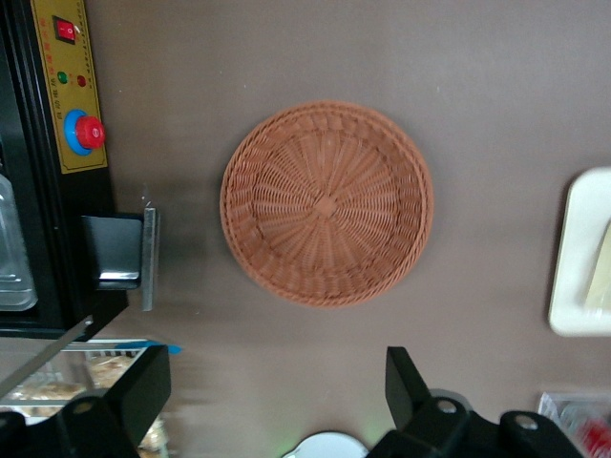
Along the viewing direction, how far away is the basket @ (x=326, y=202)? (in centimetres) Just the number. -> 54.7
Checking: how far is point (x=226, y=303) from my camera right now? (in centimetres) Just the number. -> 63.2
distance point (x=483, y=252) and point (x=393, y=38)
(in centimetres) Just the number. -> 34.0
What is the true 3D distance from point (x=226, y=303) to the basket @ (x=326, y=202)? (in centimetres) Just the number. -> 25.0
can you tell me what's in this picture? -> it's a view looking down at a grey surface with a round woven wicker basket in the middle, a black machine with a yellow control panel on the left, part of a white tray on the right, and black gripper fingers at the bottom.
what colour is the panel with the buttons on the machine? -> it's yellow.
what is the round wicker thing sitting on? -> it's sitting on the plain grey surface.
